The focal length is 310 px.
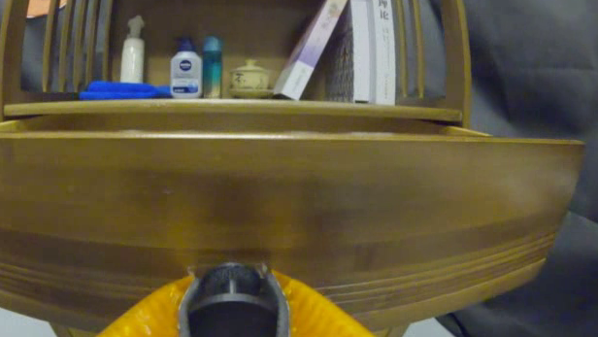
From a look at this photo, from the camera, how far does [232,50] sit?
58.0cm

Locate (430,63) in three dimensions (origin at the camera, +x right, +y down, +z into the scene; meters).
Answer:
(0.466, -0.391, 0.941)

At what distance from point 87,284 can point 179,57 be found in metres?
0.512

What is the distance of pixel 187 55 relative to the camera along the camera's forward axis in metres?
0.523

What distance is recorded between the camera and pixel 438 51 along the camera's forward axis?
93.7cm

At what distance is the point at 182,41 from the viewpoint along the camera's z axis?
1.711 ft

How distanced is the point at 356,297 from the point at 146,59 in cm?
61.3

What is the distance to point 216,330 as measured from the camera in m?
0.101

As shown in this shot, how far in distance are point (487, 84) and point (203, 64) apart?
2.701ft

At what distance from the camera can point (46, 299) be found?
0.129 m

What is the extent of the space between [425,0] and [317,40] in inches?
30.41

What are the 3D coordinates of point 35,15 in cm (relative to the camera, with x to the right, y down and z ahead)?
(-85.5, -59.7, 63.3)

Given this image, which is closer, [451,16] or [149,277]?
[149,277]

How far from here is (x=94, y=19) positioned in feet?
1.356

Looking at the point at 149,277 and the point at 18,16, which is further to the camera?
the point at 18,16

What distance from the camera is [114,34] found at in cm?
50.9

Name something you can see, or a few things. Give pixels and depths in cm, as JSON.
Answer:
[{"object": "white spray bottle", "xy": [133, 51], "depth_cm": 49.3}, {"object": "folded blue cloth", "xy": [122, 89], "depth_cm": 42.4}, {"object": "lotion bottle", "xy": [185, 71], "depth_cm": 53.1}, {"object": "small lidded jar", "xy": [249, 79], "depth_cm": 52.7}]

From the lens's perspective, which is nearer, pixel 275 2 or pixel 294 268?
pixel 294 268
